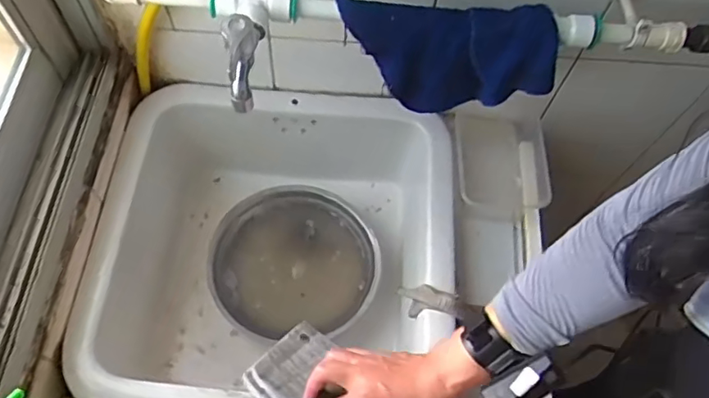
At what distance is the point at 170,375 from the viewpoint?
2.540 ft

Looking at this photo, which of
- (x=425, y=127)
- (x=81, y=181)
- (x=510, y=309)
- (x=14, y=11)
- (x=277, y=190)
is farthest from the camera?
(x=277, y=190)

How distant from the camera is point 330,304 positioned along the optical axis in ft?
2.739

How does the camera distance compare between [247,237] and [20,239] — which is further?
[247,237]

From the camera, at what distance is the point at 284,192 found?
0.903 meters

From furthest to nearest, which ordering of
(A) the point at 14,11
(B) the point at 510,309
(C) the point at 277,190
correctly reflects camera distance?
(C) the point at 277,190 > (A) the point at 14,11 > (B) the point at 510,309

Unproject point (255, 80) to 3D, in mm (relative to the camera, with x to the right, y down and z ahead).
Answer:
(-147, -176, 827)

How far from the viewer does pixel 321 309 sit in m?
0.831

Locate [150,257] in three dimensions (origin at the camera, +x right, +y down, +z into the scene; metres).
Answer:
(-0.301, 0.086, 0.828)

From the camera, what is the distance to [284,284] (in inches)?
32.89

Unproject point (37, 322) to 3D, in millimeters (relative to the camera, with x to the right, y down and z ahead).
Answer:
(-338, 131, 599)

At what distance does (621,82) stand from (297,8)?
0.508 metres

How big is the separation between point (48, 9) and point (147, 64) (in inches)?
5.72

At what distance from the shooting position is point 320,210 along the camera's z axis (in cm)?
90.3

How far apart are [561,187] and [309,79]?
1.728 feet

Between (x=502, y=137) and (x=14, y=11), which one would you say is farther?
(x=502, y=137)

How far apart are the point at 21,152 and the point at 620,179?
950mm

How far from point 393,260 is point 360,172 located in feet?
0.565

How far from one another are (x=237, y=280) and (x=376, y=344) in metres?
0.244

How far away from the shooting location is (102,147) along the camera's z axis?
71.2 centimetres

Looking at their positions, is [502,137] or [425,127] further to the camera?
[502,137]

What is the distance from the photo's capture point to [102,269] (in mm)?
738

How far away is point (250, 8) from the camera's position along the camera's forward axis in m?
0.570
